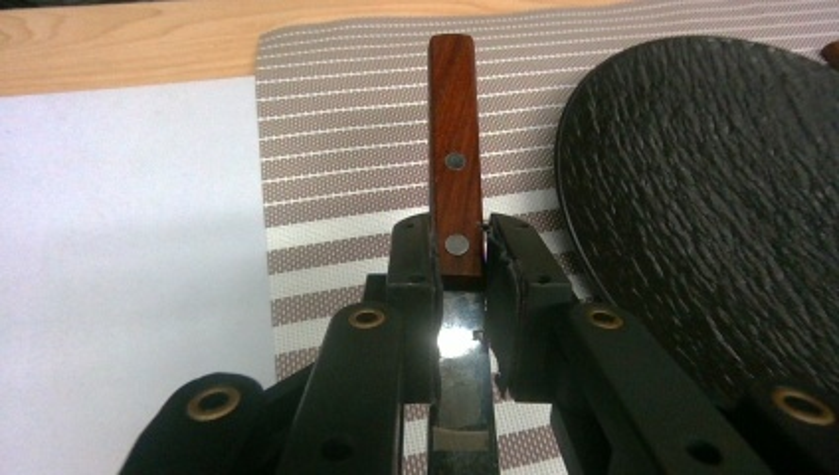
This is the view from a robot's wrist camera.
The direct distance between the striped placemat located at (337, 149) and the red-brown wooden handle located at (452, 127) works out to 4.4 in.
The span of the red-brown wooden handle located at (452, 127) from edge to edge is 0.5 in.
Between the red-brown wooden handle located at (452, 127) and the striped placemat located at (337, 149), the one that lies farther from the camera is the striped placemat.
